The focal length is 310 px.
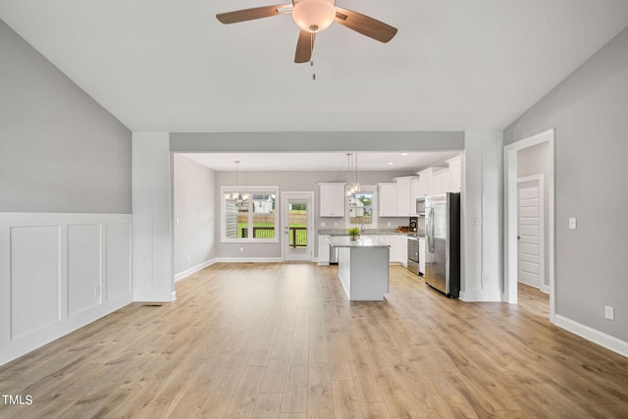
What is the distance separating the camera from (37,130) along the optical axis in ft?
10.3

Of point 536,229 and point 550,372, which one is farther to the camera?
point 536,229

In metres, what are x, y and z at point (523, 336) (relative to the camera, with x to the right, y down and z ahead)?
(2.27, 1.37, 3.33)

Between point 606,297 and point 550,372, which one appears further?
point 606,297

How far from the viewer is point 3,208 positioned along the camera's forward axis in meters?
2.80

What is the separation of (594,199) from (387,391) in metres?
2.92

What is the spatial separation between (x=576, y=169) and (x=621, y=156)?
1.55 feet

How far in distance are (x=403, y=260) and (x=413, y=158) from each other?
2613 mm

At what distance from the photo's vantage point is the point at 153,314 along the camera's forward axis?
13.4ft

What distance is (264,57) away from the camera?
10.7 ft

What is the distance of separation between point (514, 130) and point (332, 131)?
2.61 m

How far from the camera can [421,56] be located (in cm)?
326

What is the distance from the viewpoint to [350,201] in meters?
8.68

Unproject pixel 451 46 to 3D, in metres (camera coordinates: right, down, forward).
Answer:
(1.41, -1.66, 3.13)

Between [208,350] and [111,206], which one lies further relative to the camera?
[111,206]

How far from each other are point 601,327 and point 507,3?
10.6 ft

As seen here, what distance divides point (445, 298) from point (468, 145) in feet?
7.87

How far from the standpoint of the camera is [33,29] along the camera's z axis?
293 centimetres

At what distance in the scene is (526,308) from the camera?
14.1ft

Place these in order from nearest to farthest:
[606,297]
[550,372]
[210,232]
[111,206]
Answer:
[550,372], [606,297], [111,206], [210,232]

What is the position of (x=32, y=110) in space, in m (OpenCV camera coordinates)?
(-2.83, -1.00, 3.09)

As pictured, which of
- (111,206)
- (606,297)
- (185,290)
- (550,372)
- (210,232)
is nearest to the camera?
(550,372)

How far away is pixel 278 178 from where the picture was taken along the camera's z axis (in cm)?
863
